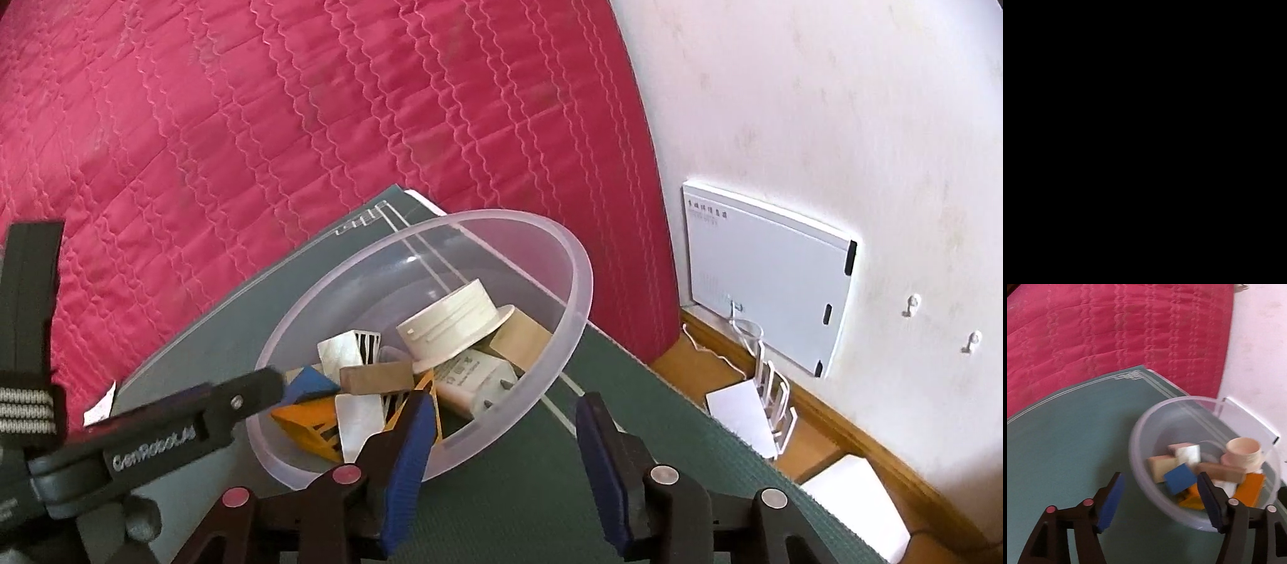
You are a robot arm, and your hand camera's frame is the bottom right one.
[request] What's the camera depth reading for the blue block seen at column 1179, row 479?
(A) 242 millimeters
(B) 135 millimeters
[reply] B
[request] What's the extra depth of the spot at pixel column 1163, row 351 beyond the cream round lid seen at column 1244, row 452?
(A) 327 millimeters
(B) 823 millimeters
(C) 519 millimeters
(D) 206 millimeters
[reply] A
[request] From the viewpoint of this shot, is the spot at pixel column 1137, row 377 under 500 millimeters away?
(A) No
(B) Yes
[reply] B
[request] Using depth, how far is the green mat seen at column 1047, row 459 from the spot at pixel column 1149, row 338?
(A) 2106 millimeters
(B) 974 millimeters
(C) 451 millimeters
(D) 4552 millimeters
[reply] C
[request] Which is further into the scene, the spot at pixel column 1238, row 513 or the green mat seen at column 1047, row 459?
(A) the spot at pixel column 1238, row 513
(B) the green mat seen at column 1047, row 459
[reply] B
